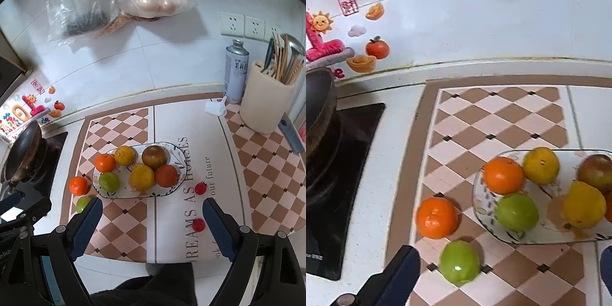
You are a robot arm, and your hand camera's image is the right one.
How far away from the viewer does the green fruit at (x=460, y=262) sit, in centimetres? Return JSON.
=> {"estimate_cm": 30.4}
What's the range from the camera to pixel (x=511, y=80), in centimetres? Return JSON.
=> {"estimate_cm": 55.0}
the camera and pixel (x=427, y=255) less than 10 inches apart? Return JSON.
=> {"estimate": false}
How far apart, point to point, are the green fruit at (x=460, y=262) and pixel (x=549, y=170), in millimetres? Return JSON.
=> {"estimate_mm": 182}
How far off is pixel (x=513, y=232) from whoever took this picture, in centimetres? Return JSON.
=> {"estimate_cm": 34.7}
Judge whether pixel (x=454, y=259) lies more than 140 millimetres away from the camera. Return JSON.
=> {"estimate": true}
